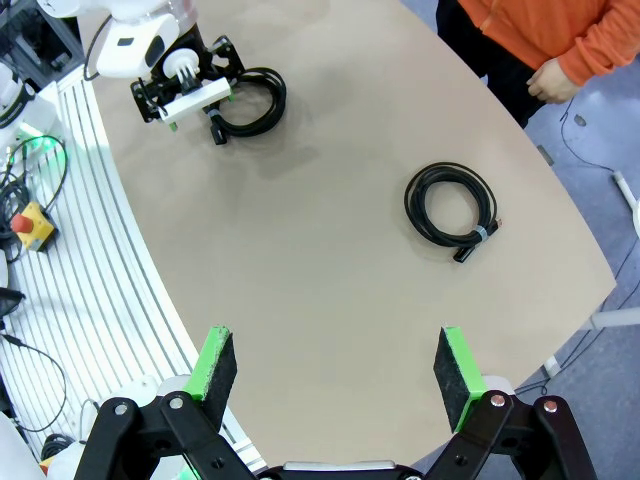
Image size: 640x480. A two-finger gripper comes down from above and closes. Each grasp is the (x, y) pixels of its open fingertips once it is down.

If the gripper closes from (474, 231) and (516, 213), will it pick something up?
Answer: No

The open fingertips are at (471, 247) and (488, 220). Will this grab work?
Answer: No

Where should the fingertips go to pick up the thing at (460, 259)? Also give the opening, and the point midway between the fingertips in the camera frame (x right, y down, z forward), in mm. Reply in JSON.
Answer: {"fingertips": [[416, 250], [451, 223]], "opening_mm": 65, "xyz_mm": [151, -15, 472]}

